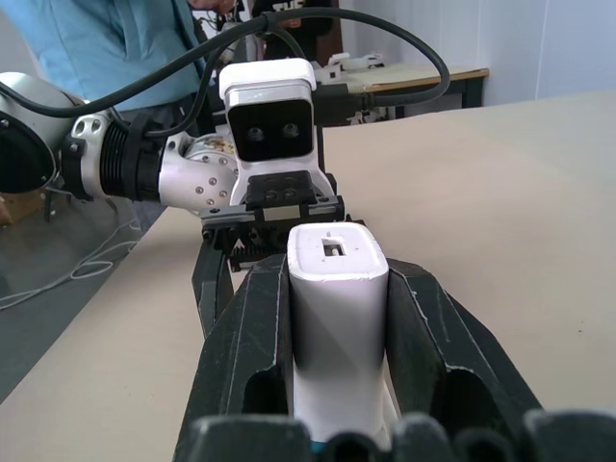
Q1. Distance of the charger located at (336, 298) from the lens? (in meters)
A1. 0.080 meters

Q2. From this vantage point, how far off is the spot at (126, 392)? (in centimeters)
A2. 18.7 centimeters

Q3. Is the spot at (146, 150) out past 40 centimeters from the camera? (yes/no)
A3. no

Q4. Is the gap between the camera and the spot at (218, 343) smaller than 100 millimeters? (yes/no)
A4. yes

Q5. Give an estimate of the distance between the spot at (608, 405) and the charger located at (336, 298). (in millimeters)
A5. 144 millimeters

